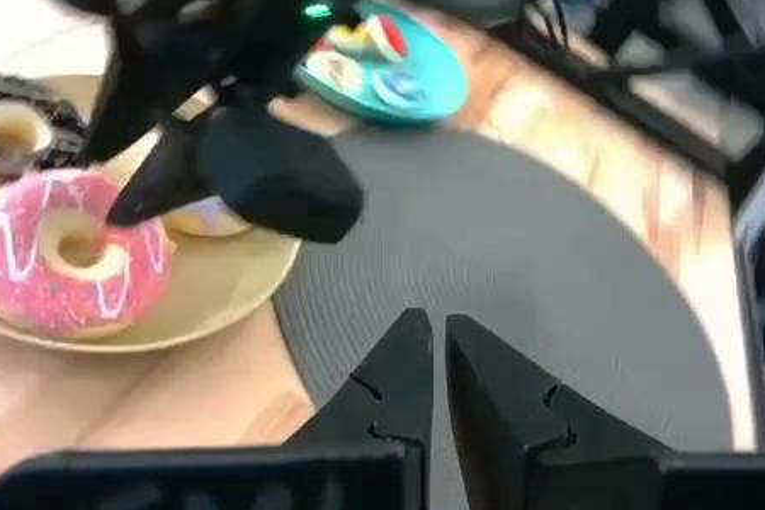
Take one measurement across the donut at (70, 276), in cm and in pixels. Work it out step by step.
True size ≈ 6.3 cm
Opposite edges: (12, 323), (107, 210)
Size in pixels = √((107 − 12)² + (323 − 210)²) = 148 px
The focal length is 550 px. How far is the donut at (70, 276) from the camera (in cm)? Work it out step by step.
Distance from the camera = focal length × true size / size in pixels = 550 × 6.3 / 148 = 23.4 cm
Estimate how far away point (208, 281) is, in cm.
29.2
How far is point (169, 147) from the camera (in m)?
0.219
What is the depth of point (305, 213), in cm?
19.3
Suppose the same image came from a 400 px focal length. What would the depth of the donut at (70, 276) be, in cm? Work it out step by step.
Distance from the camera = focal length × true size / size in pixels = 400 × 6.3 / 148 = 17.0 cm
